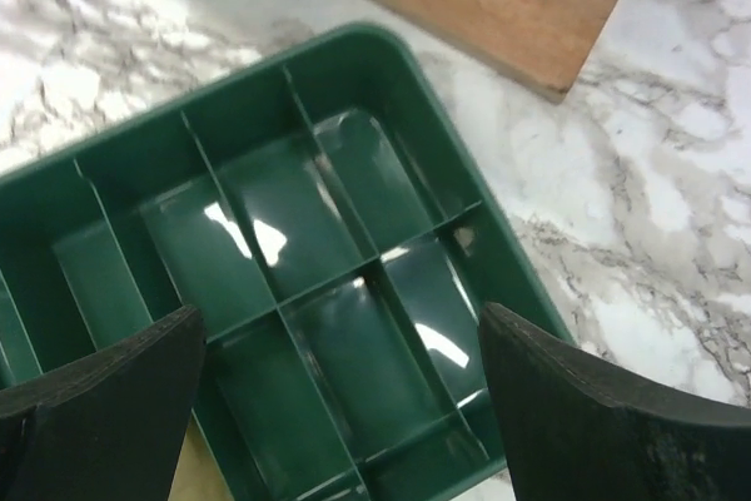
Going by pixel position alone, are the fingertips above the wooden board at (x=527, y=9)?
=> no
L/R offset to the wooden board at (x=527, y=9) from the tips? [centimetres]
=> right 12.9 cm
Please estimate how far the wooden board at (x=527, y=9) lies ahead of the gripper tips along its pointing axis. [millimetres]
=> 278 mm
